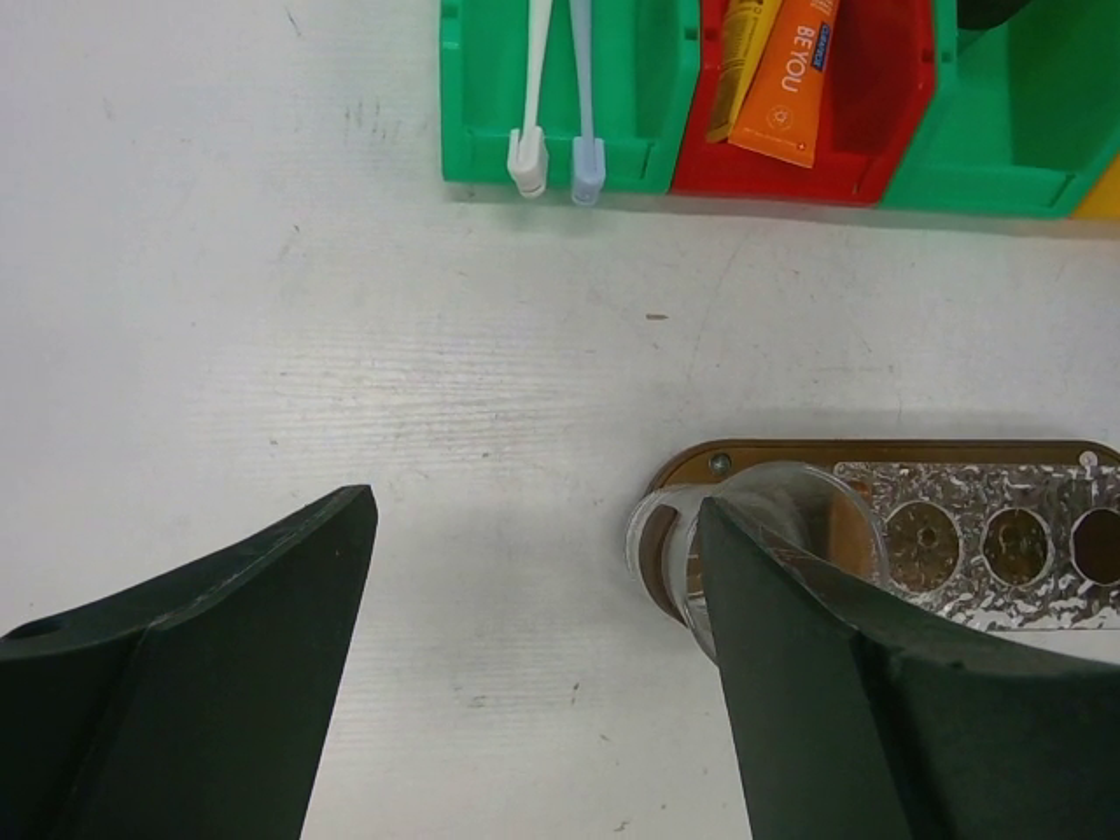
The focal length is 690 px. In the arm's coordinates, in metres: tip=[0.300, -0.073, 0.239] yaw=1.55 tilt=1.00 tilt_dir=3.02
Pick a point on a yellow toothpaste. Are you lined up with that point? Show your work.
Yellow toothpaste: pixel (744, 30)
Spot straight below the gripper: (489, 503)
Offset right in the picture ~ 0.131 m
Offset up in the picture ~ 0.255 m
Picture right, in the arm's axes = (cos(yaw), sin(yaw)) = (cos(1.55), sin(1.55)) = (0.021, 1.000)
Picture up, in the arm's axes = (-sin(yaw), cos(yaw)) = (-1.000, 0.021)
Move = offset right * picture right + offset up * picture up = 0.131 * (0.021, 1.000) + 0.255 * (-1.000, 0.021) = (-0.252, 0.136) m
Goal = tip + move = (0.300, -0.073) + (-0.252, 0.136) = (0.048, 0.063) m
Distance to move = sqrt((-0.252)**2 + 0.136**2) = 0.286 m
Lined up (within 0.02 m)? 0.286 >= 0.02, so no
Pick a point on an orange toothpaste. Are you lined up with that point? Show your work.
Orange toothpaste: pixel (779, 118)
Spot straight below the gripper: (489, 503)
Offset right in the picture ~ 0.146 m
Offset up in the picture ~ 0.201 m
Picture right, in the arm's axes = (cos(yaw), sin(yaw)) = (cos(1.55), sin(1.55)) = (0.021, 1.000)
Picture up, in the arm's axes = (-sin(yaw), cos(yaw)) = (-1.000, 0.021)
Move = offset right * picture right + offset up * picture up = 0.146 * (0.021, 1.000) + 0.201 * (-1.000, 0.021) = (-0.198, 0.150) m
Goal = tip + move = (0.300, -0.073) + (-0.198, 0.150) = (0.102, 0.077) m
Distance to move = sqrt((-0.198)**2 + 0.150**2) = 0.248 m
Lined up (within 0.02 m)? 0.248 >= 0.02, so no
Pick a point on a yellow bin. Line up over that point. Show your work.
Yellow bin: pixel (1103, 205)
Spot straight below the gripper: (489, 503)
Offset right in the picture ~ 0.352 m
Offset up in the picture ~ 0.175 m
Picture right, in the arm's axes = (cos(yaw), sin(yaw)) = (cos(1.55), sin(1.55)) = (0.021, 1.000)
Picture up, in the arm's axes = (-sin(yaw), cos(yaw)) = (-1.000, 0.021)
Move = offset right * picture right + offset up * picture up = 0.352 * (0.021, 1.000) + 0.175 * (-1.000, 0.021) = (-0.168, 0.356) m
Goal = tip + move = (0.300, -0.073) + (-0.168, 0.356) = (0.132, 0.283) m
Distance to move = sqrt((-0.168)**2 + 0.356**2) = 0.394 m
Lined up already (within 0.02 m)? 0.394 >= 0.02, so no
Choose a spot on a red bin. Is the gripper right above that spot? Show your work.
Red bin: pixel (881, 79)
Spot straight below the gripper: (489, 503)
Offset right in the picture ~ 0.194 m
Offset up in the picture ~ 0.217 m
Picture right, in the arm's axes = (cos(yaw), sin(yaw)) = (cos(1.55), sin(1.55)) = (0.021, 1.000)
Picture up, in the arm's axes = (-sin(yaw), cos(yaw)) = (-1.000, 0.021)
Move = offset right * picture right + offset up * picture up = 0.194 * (0.021, 1.000) + 0.217 * (-1.000, 0.021) = (-0.213, 0.199) m
Goal = tip + move = (0.300, -0.073) + (-0.213, 0.199) = (0.087, 0.126) m
Distance to move = sqrt((-0.213)**2 + 0.199**2) = 0.291 m
Lined up (within 0.02 m)? 0.291 >= 0.02, so no
